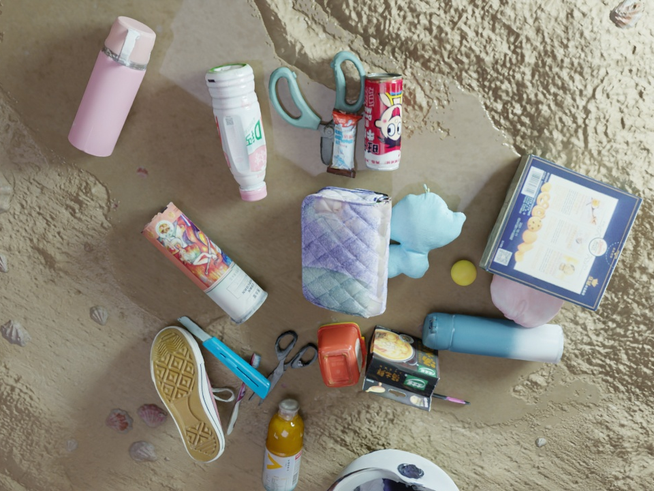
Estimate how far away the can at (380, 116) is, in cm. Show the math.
Opposite edges: (383, 73), (381, 171)
Physical size across the view ≈ 14.0 cm
Size in pixels = sqrt((383 - 381)^2 + (171 - 73)^2) = 98 px
Focal length ≈ 630 px
Depth = focal length * physical size / size in pixels = 630 * 14.0 / 98 = 90.0 cm
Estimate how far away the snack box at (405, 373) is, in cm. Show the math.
Opposite edges: (367, 356), (439, 378)
Physical size across the view ≈ 12.2 cm
Size in pixels = sqrt((439 - 367)^2 + (378 - 356)^2) = 75 px
Depth = focal length * physical size / size in pixels = 630 * 12.2 / 75 = 102.5 cm
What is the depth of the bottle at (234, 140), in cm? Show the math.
Opposite edges: (225, 65), (253, 201)
Physical size across the view ≈ 20.5 cm
Size in pixels = sqrt((253 - 225)^2 + (201 - 65)^2) = 139 px
Depth = focal length * physical size / size in pixels = 630 * 20.5 / 139 = 92.9 cm
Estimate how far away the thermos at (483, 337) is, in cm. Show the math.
Opposite edges: (422, 329), (564, 345)
Physical size across the view ≈ 23.2 cm
Size in pixels = sqrt((564 - 422)^2 + (345 - 329)^2) = 143 px
Depth = focal length * physical size / size in pixels = 630 * 23.2 / 143 = 102.2 cm
